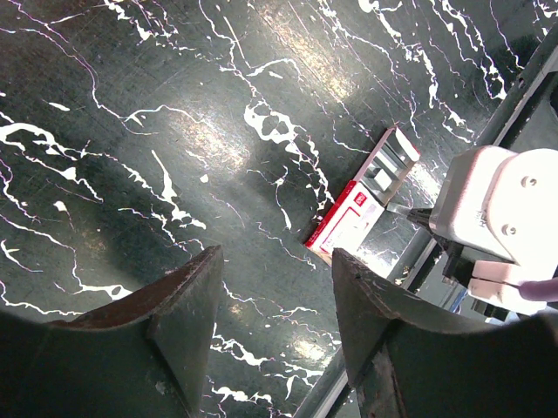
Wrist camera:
**i need the depth for point (46, 277)
(in millimetres)**
212 millimetres

**Compute the depth of point (113, 42) in camera coordinates. (in millimetres)**
203 millimetres

**Distance of point (337, 36) from the lens (millimetres)?**
260 millimetres

**distance from point (46, 277) to point (139, 267) (millimetres)?**
55 millimetres

**Find the depth of point (486, 391). (in millimetres)**
45 millimetres

**Along the viewing direction, how far away is point (483, 172) (millimetres)?**
130 millimetres

